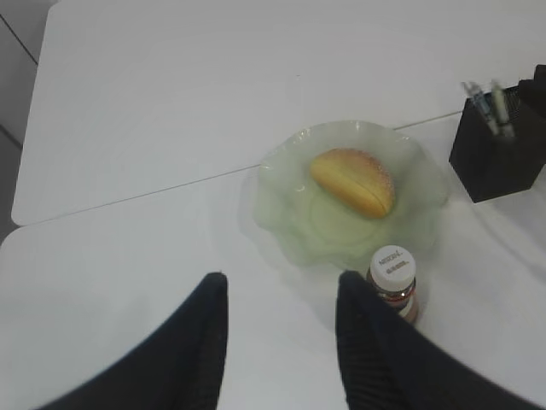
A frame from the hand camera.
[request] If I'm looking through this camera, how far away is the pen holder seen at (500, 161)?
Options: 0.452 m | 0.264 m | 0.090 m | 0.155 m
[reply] 0.452 m
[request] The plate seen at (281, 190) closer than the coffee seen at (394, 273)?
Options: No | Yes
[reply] No
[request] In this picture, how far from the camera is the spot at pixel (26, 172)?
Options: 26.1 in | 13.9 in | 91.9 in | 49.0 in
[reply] 26.1 in
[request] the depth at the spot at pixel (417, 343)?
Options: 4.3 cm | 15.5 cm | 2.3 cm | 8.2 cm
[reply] 8.2 cm
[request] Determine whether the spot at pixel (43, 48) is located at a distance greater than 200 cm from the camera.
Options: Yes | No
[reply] No
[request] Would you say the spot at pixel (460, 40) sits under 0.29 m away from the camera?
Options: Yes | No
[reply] No
